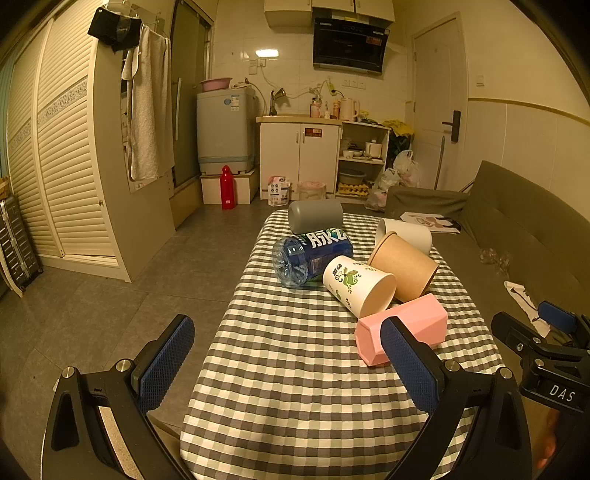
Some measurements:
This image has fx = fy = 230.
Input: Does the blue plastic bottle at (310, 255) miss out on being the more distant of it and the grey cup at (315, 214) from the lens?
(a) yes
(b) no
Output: a
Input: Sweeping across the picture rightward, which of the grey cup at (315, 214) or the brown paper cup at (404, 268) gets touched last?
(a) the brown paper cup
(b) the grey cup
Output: a
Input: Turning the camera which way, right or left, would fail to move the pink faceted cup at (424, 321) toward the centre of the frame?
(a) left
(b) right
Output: a
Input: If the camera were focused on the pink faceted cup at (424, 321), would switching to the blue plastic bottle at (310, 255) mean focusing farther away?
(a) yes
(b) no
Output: a
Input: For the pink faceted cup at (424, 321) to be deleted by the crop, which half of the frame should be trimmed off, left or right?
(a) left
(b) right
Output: b
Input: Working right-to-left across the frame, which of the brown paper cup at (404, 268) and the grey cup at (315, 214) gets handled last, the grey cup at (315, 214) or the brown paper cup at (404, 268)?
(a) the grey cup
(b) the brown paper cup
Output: a
